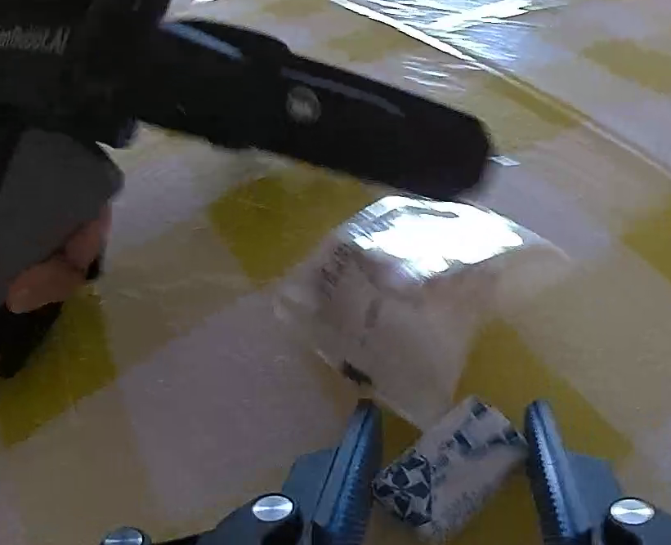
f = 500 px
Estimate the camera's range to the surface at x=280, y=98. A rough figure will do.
3 in
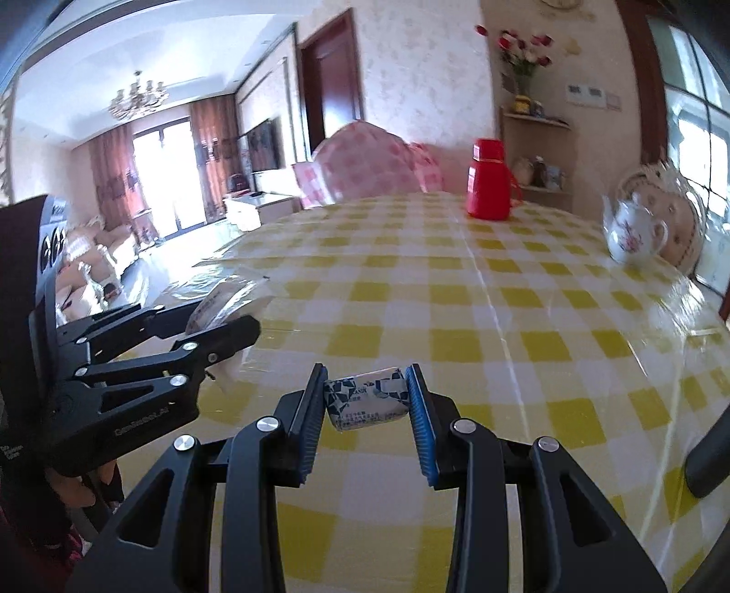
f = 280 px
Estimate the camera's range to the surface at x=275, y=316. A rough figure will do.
15 in
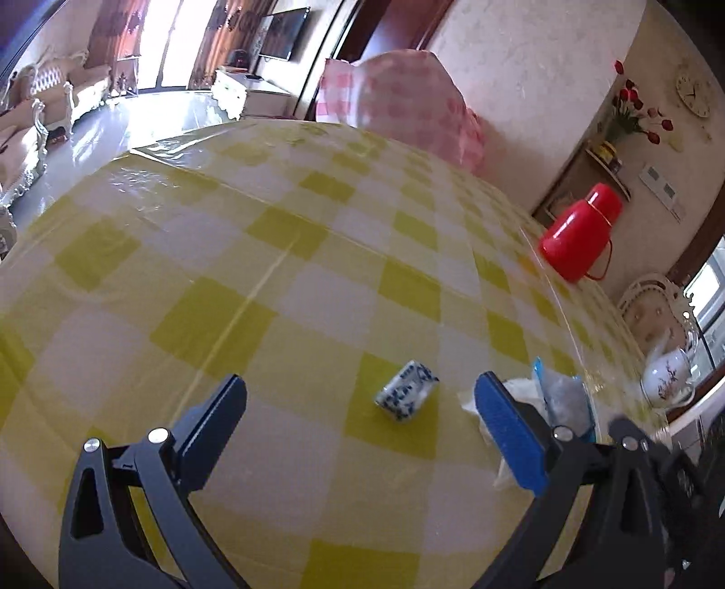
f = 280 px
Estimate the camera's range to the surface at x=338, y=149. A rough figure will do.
17 in
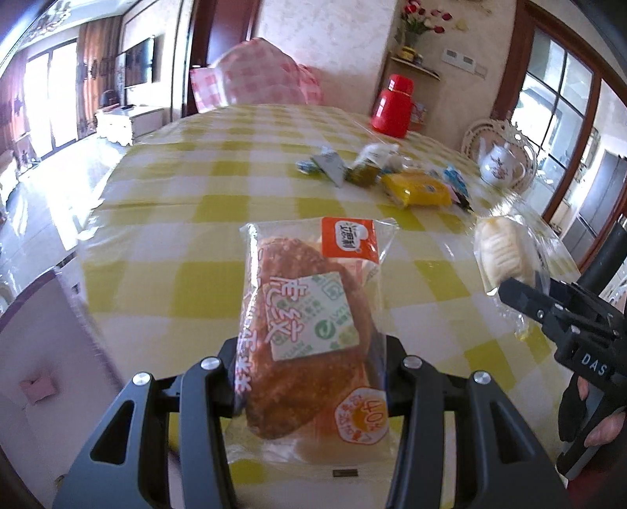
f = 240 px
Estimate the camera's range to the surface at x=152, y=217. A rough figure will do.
9 in
